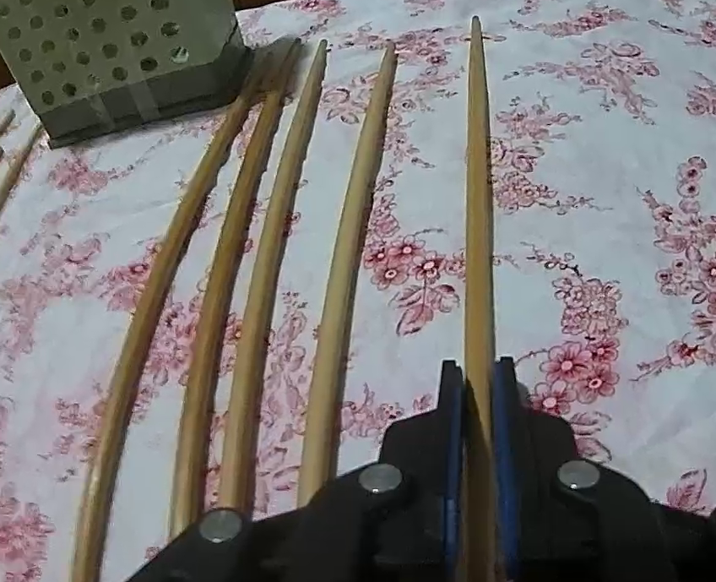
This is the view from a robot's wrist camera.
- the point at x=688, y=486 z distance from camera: 10.2 cm
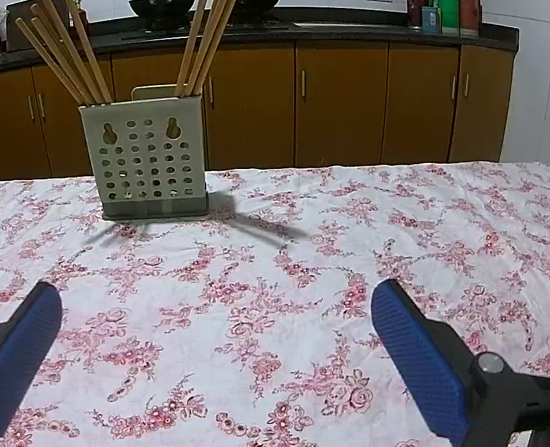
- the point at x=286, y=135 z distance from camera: 161.0 cm
